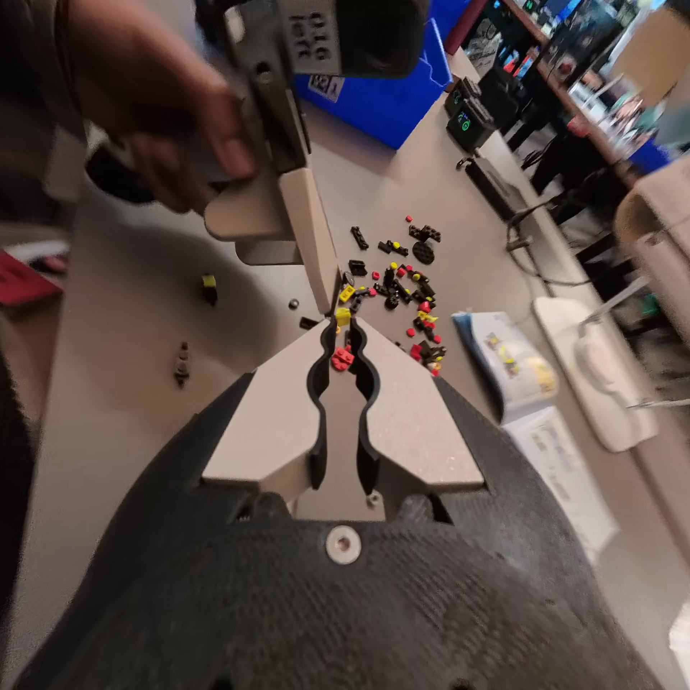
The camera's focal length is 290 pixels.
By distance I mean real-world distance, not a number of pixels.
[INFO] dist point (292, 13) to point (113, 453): 255 mm
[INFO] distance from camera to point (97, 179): 164 mm
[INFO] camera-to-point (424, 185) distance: 438 mm
